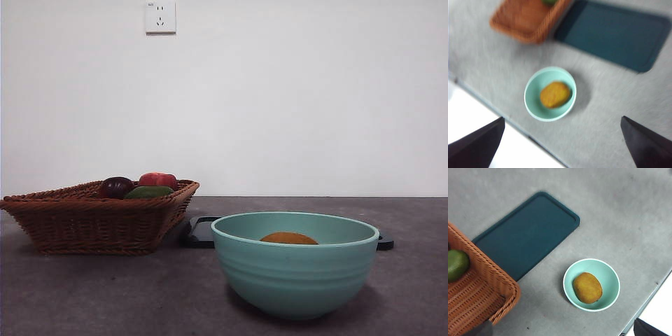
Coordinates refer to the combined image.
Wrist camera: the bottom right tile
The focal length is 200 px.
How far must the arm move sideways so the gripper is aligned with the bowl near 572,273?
Relative to the jaws, the side-to-side position of the bowl near 572,273 is 0.019 meters to the right.
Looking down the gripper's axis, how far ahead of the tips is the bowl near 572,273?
Projected onto the approach axis, the distance from the fingertips to the bowl near 572,273 comes to 0.336 meters.
